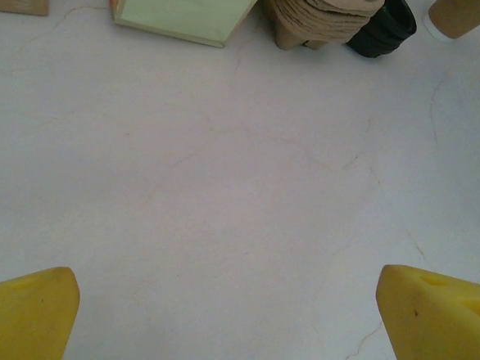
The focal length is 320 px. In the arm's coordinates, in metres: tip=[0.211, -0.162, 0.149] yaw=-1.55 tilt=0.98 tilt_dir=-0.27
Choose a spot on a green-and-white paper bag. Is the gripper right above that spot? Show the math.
Green-and-white paper bag: at (188, 0)
Where the gripper would land: (146, 307)
Gap right in the image: about 0.002 m
Gap up in the image: about 0.227 m
Image right, in the arm's axes = (cos(yaw), sin(yaw)) = (cos(-1.55), sin(-1.55)) = (0.021, -1.000)
Image up, in the arm's axes = (-sin(yaw), cos(yaw)) = (1.000, 0.021)
Move = gap right * image right + gap up * image up = 0.002 * (0.021, -1.000) + 0.227 * (1.000, 0.021) = (0.227, 0.003) m
Goal = tip + move = (0.211, -0.162) + (0.227, 0.003) = (0.438, -0.159) m
Length of the move = sqrt(0.227^2 + 0.003^2) = 0.227 m
Lined up (within 0.02 m)? 0.227 >= 0.02, so no
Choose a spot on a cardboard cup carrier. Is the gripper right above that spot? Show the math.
Cardboard cup carrier: at (328, 0)
Where the gripper would land: (146, 307)
Gap right in the image: about 0.118 m
Gap up in the image: about 0.243 m
Image right, in the arm's axes = (cos(yaw), sin(yaw)) = (cos(-1.55), sin(-1.55)) = (0.021, -1.000)
Image up, in the arm's axes = (-sin(yaw), cos(yaw)) = (1.000, 0.021)
Move = gap right * image right + gap up * image up = 0.118 * (0.021, -1.000) + 0.243 * (1.000, 0.021) = (0.245, -0.113) m
Goal = tip + move = (0.211, -0.162) + (0.245, -0.113) = (0.456, -0.275) m
Length of the move = sqrt(0.245^2 + (-0.113)^2) = 0.270 m
Lined up (within 0.02 m)? 0.270 >= 0.02, so no
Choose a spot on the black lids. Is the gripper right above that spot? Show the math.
Black lids: at (382, 21)
Where the gripper would land: (146, 307)
Gap right in the image: about 0.226 m
Gap up in the image: about 0.295 m
Image right, in the arm's axes = (cos(yaw), sin(yaw)) = (cos(-1.55), sin(-1.55)) = (0.021, -1.000)
Image up, in the arm's axes = (-sin(yaw), cos(yaw)) = (1.000, 0.021)
Move = gap right * image right + gap up * image up = 0.226 * (0.021, -1.000) + 0.295 * (1.000, 0.021) = (0.300, -0.220) m
Goal = tip + move = (0.211, -0.162) + (0.300, -0.220) = (0.511, -0.382) m
Length of the move = sqrt(0.300^2 + (-0.220)^2) = 0.372 m
Lined up (within 0.02 m)? 0.372 >= 0.02, so no
